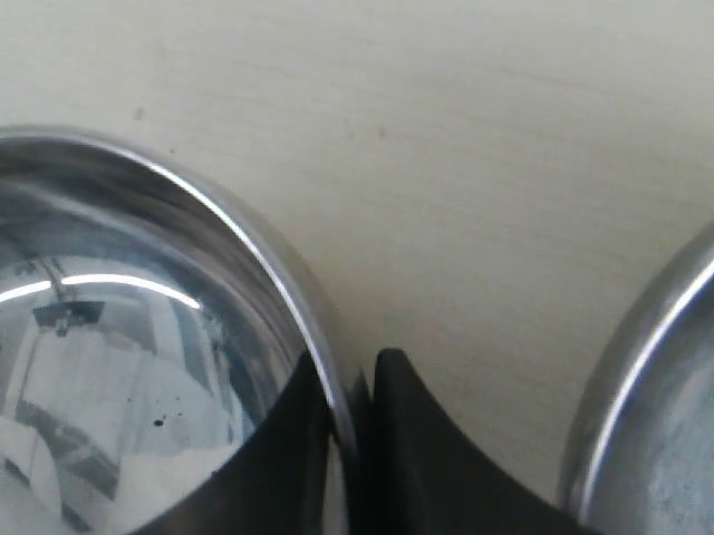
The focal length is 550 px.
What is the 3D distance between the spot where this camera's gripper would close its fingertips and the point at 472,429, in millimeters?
35

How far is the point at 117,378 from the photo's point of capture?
149 mm

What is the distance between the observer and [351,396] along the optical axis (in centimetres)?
9.8

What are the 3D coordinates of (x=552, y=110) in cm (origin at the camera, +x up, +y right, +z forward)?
(3.2, 4.7, 13.2)

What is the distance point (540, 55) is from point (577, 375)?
7.6 centimetres

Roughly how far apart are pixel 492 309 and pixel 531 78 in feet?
0.186

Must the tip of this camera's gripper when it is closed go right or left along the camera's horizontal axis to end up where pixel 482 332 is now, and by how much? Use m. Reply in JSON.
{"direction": "right", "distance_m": 0.032}

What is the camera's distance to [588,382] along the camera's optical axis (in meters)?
0.127

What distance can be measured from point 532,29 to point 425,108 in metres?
0.031

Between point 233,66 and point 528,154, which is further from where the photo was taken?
point 233,66

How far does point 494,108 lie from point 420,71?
0.86 inches

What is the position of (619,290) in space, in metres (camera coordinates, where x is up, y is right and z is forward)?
(-0.010, 0.060, 0.126)

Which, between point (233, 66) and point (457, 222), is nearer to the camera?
point (457, 222)

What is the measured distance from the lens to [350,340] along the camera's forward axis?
144mm

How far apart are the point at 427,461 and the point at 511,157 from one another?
0.083m

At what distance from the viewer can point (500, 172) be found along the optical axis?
135mm

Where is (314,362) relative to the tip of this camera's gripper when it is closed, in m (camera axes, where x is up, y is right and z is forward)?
(0.009, -0.007, -0.014)

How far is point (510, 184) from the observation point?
0.134m

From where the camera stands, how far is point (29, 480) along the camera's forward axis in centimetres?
14.8

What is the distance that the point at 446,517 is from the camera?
62 millimetres

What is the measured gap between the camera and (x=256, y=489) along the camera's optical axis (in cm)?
6.8

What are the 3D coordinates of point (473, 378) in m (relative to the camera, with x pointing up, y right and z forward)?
(-0.033, 0.029, 0.134)

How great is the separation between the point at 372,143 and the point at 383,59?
22 millimetres

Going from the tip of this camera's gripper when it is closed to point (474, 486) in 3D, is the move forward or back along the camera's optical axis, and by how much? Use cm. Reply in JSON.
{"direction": "back", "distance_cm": 5.1}
